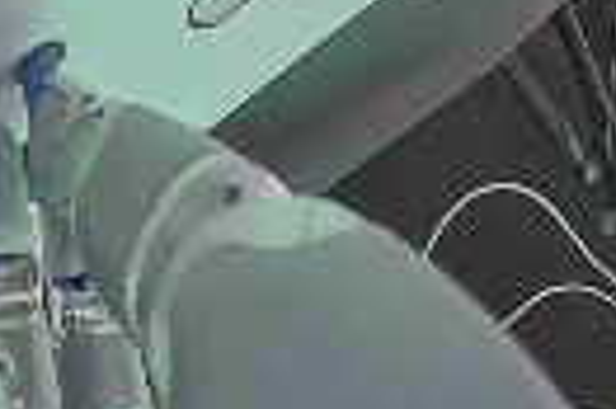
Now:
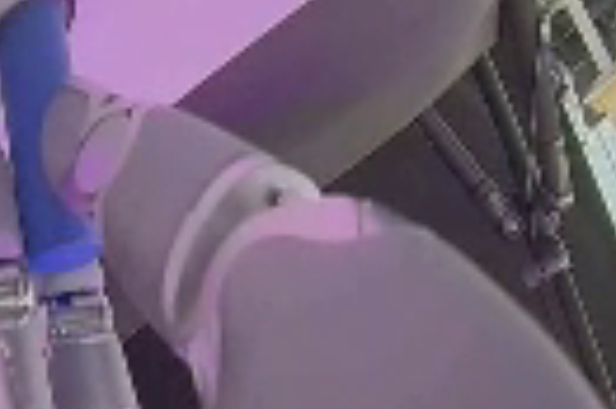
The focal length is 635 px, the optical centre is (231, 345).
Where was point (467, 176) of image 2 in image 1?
[547, 121]
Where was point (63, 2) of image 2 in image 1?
out of view
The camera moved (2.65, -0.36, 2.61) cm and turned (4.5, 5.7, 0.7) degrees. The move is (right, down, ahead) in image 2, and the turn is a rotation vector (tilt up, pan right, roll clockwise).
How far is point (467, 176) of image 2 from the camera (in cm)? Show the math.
In image 1: (547, 121)
Lens distortion: too large to triangulate
Estimated depth ≈ 63.9 cm
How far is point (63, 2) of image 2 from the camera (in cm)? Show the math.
In image 1: out of view, so can't triangulate
Estimated depth ≈ 12.6 cm
